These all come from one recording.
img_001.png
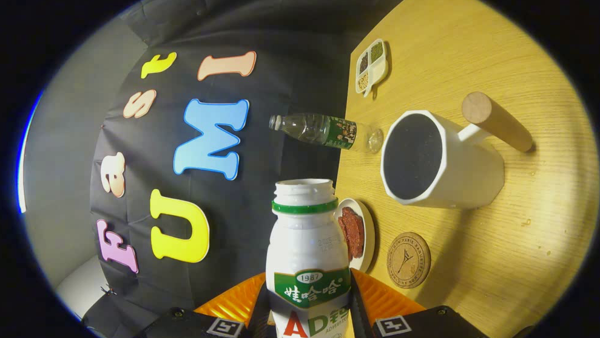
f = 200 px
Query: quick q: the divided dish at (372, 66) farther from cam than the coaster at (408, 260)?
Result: Yes.
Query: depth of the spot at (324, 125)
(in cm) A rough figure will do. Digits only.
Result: 32
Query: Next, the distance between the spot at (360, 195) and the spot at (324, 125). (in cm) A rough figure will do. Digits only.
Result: 18
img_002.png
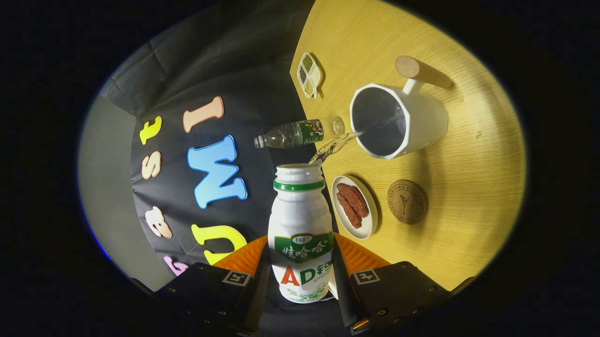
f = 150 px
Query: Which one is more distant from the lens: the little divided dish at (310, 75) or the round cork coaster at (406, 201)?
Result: little divided dish
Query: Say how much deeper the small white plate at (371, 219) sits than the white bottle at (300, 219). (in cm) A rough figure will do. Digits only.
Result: 18
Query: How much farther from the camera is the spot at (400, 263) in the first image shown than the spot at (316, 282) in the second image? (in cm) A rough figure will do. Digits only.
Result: 9
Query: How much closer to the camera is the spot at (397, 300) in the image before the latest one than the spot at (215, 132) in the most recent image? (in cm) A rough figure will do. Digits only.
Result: 58
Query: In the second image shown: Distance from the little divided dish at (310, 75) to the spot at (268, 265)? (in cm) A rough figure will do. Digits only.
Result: 50
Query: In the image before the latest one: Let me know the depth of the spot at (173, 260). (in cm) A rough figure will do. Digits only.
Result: 63
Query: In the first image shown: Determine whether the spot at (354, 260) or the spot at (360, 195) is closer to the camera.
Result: spot at (354, 260)
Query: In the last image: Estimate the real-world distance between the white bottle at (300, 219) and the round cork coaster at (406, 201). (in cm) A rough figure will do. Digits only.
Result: 18
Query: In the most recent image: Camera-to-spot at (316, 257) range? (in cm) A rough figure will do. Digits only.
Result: 10
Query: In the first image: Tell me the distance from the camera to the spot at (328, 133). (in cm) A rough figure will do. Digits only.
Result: 32
